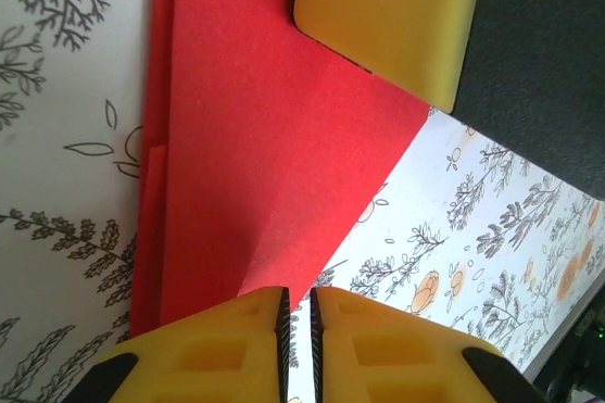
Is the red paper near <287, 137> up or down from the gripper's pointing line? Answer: up
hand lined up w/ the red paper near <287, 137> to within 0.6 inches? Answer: no
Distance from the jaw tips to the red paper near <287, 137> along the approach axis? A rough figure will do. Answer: roughly 0.02 meters
